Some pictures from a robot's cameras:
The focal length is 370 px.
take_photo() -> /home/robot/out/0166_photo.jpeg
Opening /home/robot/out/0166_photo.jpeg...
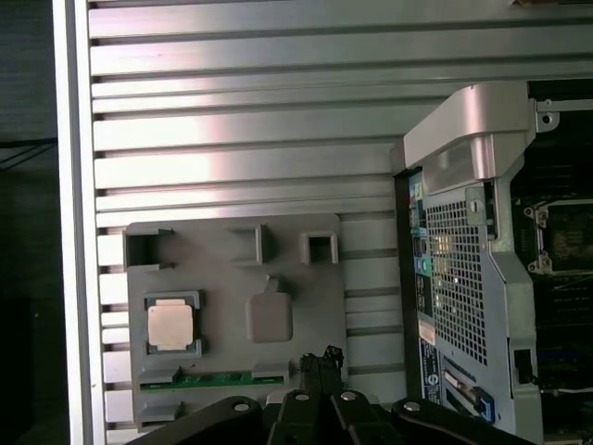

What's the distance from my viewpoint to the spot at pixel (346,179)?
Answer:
15.1 in
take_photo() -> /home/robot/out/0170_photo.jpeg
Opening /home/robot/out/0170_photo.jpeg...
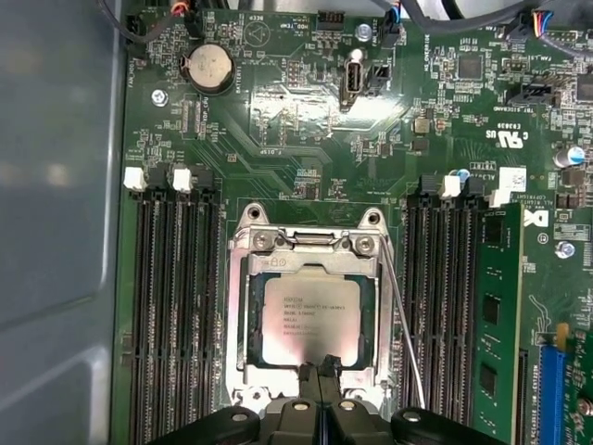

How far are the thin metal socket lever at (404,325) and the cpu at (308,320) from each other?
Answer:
1.8 in
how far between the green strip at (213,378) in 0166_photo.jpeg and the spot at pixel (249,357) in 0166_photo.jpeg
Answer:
1.6 in
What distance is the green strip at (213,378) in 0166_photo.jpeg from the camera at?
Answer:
14.0 in
